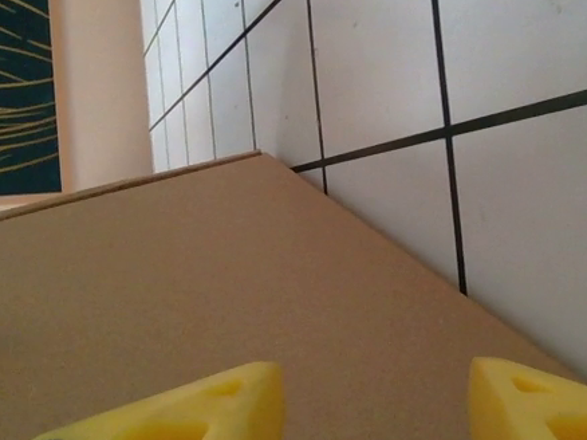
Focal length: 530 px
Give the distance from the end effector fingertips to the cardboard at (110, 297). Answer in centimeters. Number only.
12.1
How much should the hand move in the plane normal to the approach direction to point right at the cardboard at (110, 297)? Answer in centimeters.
left: 8.7, down: 3.8
